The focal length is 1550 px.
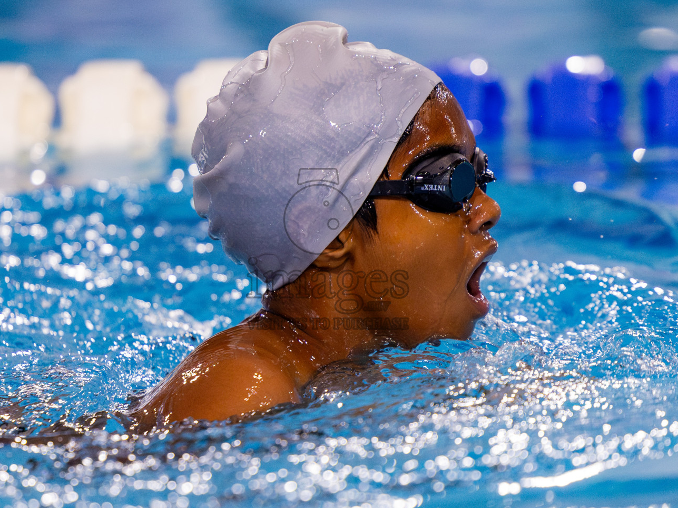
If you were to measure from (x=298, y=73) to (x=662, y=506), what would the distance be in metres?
1.33

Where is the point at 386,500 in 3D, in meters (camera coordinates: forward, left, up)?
(2.64, -0.08, -0.42)

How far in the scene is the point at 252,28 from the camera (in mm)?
21107

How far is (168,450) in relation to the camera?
2.94 m

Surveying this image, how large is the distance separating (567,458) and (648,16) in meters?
18.6

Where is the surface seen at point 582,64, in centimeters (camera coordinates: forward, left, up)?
(1499, -235, 183)

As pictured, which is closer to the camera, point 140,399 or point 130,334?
point 140,399

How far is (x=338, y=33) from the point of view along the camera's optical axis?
143 inches

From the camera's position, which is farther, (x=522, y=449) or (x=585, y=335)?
(x=585, y=335)

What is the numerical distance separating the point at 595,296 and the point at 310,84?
246 centimetres

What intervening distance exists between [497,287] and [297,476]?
3.39 metres

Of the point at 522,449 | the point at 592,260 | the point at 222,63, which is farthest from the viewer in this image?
the point at 222,63

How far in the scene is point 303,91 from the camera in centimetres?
346

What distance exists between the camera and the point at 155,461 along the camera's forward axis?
2866mm

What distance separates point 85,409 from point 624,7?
59.3ft

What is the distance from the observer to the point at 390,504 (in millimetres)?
2627

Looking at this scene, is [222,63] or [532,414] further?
[222,63]

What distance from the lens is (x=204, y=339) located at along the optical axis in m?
5.52

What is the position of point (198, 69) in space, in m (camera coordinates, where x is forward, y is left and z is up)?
(16.33, 1.48, 1.95)

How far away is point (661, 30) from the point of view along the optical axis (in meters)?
20.4

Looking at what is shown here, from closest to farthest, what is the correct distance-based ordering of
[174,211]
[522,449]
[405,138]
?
[522,449]
[405,138]
[174,211]

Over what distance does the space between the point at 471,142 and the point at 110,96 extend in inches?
496

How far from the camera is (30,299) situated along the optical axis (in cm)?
612
